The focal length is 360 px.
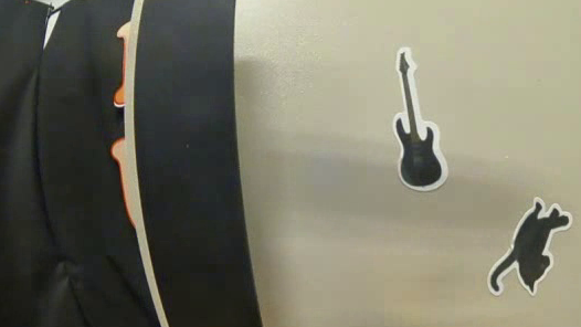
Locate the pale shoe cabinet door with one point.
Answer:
[360,277]

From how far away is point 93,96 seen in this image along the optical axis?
33.85 inches

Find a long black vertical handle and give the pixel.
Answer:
(194, 178)

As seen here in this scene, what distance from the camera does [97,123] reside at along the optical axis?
84.5 cm

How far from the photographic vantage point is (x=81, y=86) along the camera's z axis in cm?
87.0

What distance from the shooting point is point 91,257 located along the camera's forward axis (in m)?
0.806

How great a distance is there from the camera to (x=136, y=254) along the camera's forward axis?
798 mm

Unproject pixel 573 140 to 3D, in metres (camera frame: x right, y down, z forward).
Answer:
(0.140, -0.020, 0.142)

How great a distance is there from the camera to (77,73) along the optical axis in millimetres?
875

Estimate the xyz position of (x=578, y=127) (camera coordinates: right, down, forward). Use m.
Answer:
(0.143, -0.029, 0.142)

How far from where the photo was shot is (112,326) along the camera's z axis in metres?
0.776

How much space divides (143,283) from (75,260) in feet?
0.674

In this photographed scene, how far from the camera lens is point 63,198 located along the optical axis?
2.668ft

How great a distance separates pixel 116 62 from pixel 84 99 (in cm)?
14.4
